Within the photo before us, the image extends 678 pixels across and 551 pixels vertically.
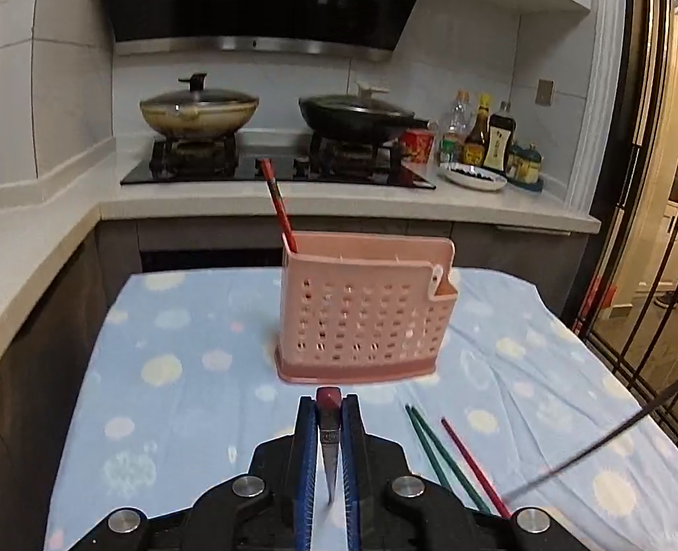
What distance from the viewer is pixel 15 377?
385 millimetres

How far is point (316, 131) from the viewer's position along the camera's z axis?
1.058 metres

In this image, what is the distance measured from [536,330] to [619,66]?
949 mm

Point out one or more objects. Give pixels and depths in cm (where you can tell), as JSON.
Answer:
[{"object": "dark red chopstick", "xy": [329, 448]}, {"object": "pink perforated utensil holder", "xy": [362, 310], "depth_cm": 39.1}, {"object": "cloth-covered table", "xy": [169, 402], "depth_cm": 36.4}]

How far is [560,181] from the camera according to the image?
3.887ft

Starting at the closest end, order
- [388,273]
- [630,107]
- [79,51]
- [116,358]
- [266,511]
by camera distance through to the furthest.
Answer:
[266,511], [388,273], [116,358], [79,51], [630,107]

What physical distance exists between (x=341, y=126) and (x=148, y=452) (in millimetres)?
896

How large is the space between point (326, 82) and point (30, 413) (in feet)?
4.081

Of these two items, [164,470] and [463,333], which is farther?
[463,333]

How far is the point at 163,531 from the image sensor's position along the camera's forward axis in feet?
0.189

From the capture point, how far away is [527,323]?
0.591m

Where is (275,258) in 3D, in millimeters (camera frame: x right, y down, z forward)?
(-139, -38, 884)

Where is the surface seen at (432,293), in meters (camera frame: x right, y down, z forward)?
(0.095, 0.018, 0.403)

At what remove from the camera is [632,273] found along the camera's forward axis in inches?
85.29

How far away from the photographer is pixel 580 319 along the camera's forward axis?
3.939 ft

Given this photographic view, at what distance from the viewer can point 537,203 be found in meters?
1.075

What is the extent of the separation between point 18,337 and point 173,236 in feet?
1.419

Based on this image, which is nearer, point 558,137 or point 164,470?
point 164,470
